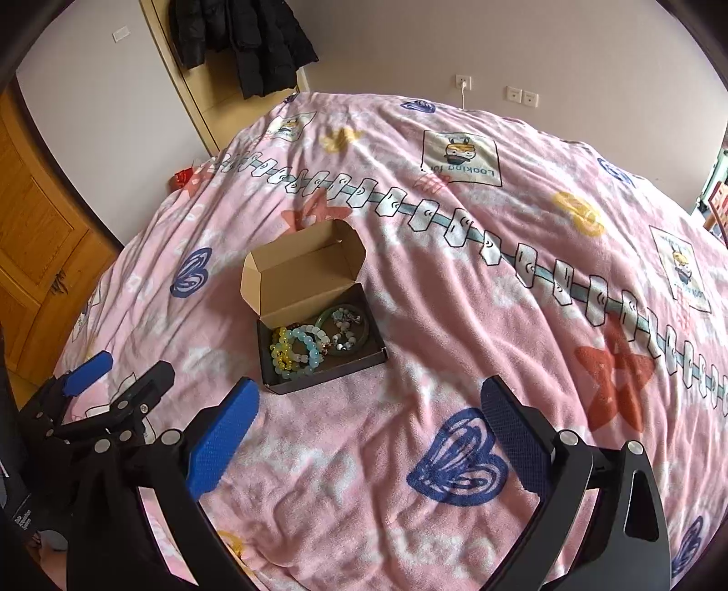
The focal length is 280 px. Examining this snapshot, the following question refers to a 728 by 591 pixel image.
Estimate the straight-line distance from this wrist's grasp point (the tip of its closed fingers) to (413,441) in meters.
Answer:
0.199

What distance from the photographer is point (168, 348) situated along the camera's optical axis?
1.279 ft

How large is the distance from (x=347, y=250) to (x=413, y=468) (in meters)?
0.303

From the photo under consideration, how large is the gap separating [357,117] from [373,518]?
2.872ft

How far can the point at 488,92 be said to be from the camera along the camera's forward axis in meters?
1.124

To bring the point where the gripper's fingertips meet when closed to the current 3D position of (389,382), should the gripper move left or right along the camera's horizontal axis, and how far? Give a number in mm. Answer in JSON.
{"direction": "right", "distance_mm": 25}

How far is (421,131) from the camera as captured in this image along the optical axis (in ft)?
1.906

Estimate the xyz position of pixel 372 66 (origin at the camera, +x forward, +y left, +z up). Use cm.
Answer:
(133.5, -3.5, 150.0)

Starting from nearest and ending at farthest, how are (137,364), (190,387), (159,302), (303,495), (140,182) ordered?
(303,495)
(190,387)
(137,364)
(159,302)
(140,182)

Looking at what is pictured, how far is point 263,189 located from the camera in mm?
554

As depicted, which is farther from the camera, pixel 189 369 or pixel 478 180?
pixel 478 180

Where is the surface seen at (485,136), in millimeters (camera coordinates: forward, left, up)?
(528, -275, 380)

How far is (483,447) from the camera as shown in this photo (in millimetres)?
265

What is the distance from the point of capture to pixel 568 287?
328 mm

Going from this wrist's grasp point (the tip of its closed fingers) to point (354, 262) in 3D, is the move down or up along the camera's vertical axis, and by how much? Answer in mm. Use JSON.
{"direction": "up", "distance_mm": 88}

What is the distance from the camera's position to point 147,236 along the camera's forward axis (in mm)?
583

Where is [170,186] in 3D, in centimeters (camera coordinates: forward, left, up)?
(126.5, 117.3, 67.9)

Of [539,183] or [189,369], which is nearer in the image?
[189,369]

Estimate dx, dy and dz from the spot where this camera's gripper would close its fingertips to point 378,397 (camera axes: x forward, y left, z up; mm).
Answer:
(185, -13, -77)

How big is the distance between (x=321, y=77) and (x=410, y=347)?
6.988 feet

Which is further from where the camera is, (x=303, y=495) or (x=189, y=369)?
(x=189, y=369)

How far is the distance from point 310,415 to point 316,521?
13.3 cm

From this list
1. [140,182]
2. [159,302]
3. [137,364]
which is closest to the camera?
[137,364]

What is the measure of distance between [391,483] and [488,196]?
0.464 m

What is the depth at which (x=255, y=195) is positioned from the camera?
21.41 inches

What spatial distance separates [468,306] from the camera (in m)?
0.333

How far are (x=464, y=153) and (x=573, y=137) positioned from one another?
1184mm
